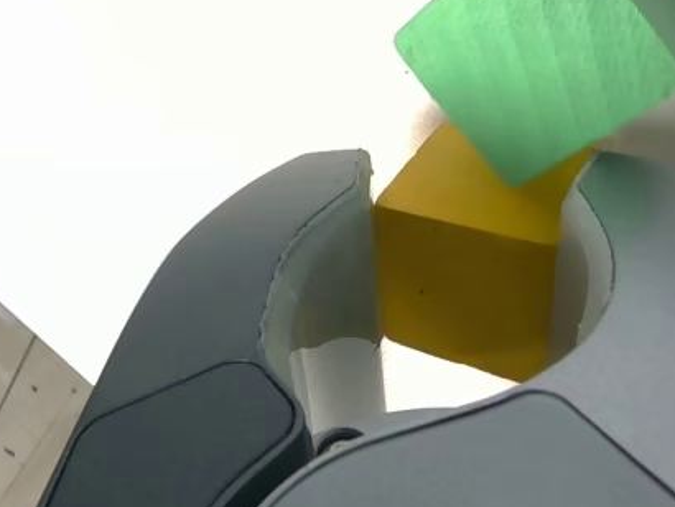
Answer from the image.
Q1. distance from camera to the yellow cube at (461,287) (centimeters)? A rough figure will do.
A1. about 12 cm

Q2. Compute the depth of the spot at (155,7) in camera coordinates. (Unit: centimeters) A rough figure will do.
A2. about 19 cm

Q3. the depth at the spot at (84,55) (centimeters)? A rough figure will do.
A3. about 22 cm

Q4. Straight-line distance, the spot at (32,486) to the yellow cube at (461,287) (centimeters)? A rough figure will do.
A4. about 282 cm

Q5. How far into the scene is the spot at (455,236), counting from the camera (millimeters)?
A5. about 115 mm

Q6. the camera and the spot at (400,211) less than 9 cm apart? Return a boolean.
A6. false

